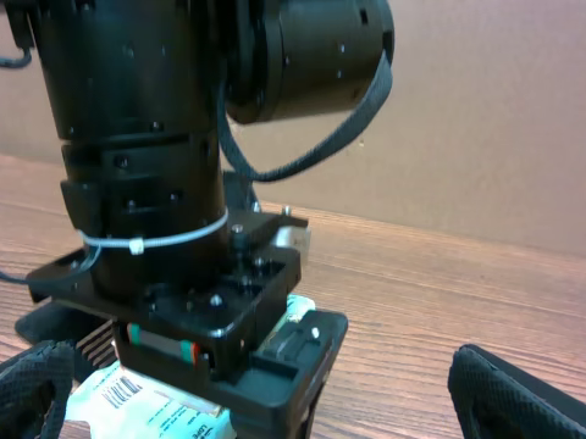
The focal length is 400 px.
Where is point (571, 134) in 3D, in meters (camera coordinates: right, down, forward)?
(0.375, -0.115, 0.561)

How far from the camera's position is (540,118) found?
0.557 metres

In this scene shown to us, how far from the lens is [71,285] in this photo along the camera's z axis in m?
0.148

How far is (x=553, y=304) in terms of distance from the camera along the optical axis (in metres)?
0.491

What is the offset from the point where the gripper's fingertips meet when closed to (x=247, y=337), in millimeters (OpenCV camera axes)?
(-8, 5, 38)

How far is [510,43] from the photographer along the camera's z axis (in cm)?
52.6

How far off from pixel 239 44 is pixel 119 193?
0.063 m

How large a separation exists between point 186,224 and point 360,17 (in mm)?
98

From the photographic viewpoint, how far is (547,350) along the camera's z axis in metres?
0.411

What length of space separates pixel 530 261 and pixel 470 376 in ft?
1.901

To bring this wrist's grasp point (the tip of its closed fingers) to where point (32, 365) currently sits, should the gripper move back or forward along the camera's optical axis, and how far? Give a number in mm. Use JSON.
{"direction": "back", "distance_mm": 18}

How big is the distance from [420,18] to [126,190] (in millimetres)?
524

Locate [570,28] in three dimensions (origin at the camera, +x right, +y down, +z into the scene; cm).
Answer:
(34.3, -23.8, 51.5)

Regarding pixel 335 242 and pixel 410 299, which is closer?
pixel 410 299

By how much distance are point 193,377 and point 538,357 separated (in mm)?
392

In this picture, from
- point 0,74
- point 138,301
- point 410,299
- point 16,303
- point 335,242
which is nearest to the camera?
point 138,301

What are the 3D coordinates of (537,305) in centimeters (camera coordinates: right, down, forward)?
(28.5, 10.0, 48.3)

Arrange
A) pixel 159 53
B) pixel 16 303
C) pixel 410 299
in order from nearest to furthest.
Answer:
pixel 159 53
pixel 16 303
pixel 410 299

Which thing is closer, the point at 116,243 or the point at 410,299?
the point at 116,243

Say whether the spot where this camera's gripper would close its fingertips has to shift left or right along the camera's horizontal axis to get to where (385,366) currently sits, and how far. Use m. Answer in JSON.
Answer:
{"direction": "right", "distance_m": 0.088}

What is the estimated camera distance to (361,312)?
420 millimetres

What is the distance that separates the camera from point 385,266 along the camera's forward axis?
0.511 metres

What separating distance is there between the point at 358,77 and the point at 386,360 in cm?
28.3

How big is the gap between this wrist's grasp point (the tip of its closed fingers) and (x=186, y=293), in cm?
5.5

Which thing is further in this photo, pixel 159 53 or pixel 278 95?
pixel 278 95

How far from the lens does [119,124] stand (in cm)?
11.5

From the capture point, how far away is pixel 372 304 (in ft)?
1.432
